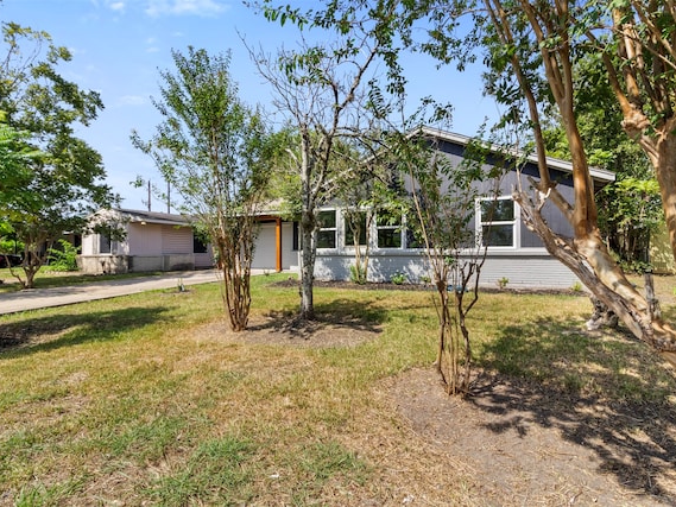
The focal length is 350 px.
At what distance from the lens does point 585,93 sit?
2848mm

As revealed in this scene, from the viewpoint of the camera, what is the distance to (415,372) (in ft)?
13.6

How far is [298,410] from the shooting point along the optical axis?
3.28 meters

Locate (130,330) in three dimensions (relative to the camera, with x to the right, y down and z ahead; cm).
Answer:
(-370, 138, 643)

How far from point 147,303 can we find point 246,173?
18.0ft

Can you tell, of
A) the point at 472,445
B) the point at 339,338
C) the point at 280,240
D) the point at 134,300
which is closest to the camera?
the point at 472,445

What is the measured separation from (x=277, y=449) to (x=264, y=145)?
4434 millimetres

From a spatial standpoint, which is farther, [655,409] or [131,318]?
[131,318]

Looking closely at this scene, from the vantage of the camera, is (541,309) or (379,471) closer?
(379,471)

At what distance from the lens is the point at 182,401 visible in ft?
11.5

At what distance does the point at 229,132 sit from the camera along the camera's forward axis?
547 centimetres

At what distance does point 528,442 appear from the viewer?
272 cm

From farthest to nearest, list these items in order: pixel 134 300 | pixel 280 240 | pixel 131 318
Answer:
pixel 280 240 → pixel 134 300 → pixel 131 318

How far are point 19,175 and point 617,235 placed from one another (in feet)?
66.4

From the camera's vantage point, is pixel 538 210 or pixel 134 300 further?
pixel 134 300

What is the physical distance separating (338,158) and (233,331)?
4.42 meters

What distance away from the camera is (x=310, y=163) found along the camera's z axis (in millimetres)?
6295

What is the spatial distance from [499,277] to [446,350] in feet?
21.7

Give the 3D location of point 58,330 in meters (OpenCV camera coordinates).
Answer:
(-5.04, 1.40, 6.57)

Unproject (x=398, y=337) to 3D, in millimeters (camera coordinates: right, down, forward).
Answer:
(971, 1341, 5566)

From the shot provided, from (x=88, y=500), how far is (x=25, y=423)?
61.3 inches

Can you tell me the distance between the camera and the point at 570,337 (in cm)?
538

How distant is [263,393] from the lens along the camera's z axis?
365cm
